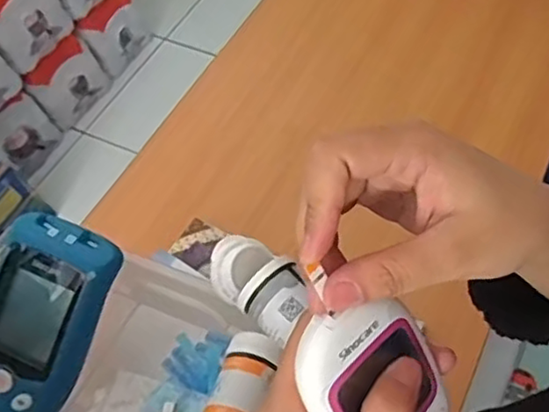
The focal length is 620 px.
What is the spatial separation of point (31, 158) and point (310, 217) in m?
1.68

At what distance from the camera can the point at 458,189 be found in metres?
0.23

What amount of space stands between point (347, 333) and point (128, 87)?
6.009 ft

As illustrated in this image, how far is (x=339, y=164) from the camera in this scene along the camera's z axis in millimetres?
221

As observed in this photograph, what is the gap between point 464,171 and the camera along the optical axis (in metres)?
0.23

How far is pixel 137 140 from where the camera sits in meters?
1.80

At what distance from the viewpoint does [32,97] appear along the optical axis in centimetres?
173.6

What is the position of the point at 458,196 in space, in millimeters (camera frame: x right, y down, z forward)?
(71, -4, 228)

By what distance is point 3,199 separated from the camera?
156.1 cm

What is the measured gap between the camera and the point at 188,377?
0.37 meters

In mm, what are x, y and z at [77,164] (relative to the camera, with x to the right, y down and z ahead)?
(-510, -121, 1812)

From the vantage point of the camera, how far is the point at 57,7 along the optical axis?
1.72m

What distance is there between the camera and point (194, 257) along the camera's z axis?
29.36 inches

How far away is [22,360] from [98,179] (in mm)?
1449

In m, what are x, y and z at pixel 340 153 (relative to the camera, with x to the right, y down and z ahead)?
(0.025, -0.019, 0.221)
